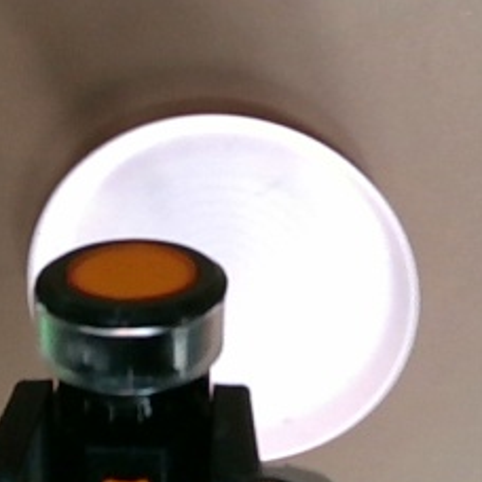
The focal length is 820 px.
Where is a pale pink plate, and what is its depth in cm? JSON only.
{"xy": [322, 261], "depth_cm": 39.4}
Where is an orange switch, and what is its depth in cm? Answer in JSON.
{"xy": [132, 313], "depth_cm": 13.9}
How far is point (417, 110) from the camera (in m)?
0.371
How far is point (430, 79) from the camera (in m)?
0.366
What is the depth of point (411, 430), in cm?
42.1
